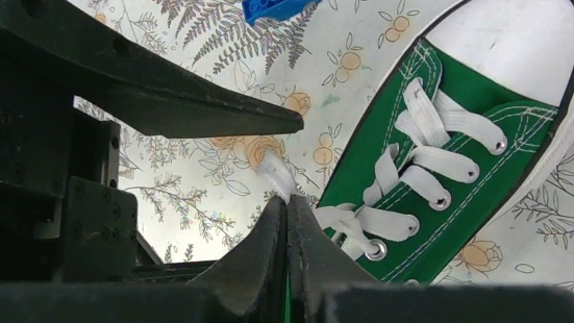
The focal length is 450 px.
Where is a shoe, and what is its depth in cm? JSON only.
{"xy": [469, 128], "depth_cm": 19.1}
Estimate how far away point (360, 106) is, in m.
0.274
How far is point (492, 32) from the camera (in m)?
0.203
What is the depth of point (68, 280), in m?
0.153
